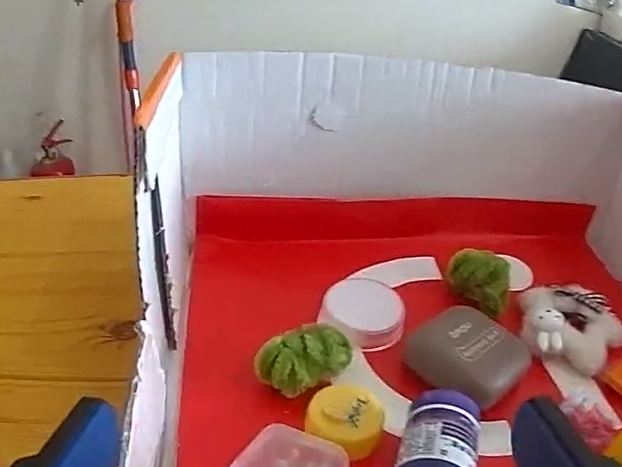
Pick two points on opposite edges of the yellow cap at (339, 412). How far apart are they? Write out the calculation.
Physical size ≈ 2.9 cm
Edges: (313, 396), (380, 437)
Size in pixels = √((380 - 313)² + (437 - 396)²) = 79 px
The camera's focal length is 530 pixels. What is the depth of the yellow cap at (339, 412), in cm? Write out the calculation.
Depth = focal length · physical size / size in pixels = 530 · 2.9 / 79 = 19.5 cm
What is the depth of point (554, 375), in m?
0.227
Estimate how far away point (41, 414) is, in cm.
19.2
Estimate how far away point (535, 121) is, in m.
0.280
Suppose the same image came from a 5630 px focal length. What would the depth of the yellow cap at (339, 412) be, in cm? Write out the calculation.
Depth = focal length · physical size / size in pixels = 5630 · 2.9 / 79 = 206.7 cm
